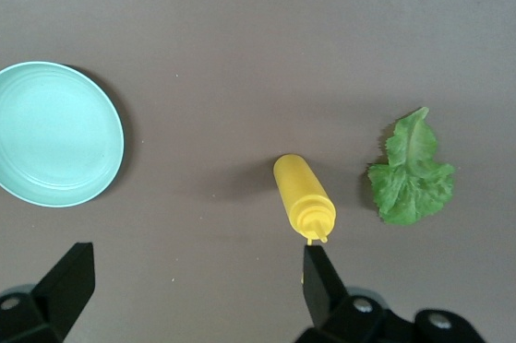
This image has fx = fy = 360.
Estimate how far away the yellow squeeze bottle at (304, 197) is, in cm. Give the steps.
Physical span ≈ 4.6 cm
Endpoints: (285, 210), (322, 187)
Span in pixels = √((322 − 285)² + (210 − 187)²) = 44 px
Distance from the camera = focal length × physical span ÷ span in pixels = 360 × 4.6 ÷ 44 = 37.6 cm
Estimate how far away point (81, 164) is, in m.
0.49
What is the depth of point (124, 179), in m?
0.50
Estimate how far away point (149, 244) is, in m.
0.53
